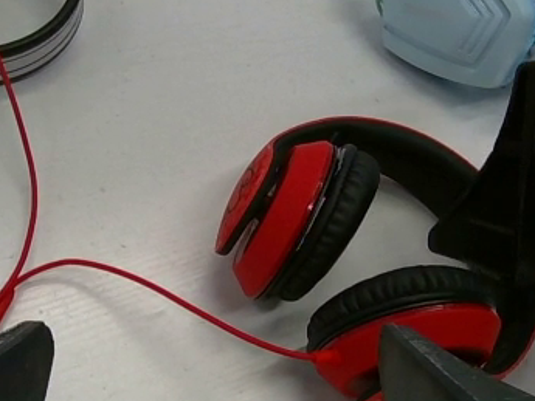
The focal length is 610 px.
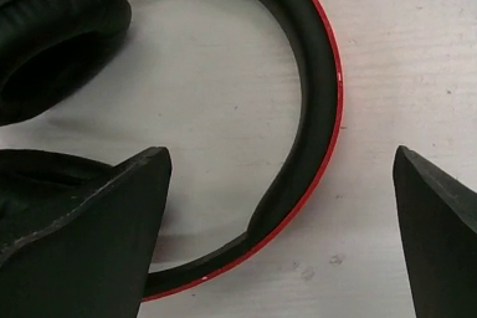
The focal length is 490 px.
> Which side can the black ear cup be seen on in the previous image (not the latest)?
Right
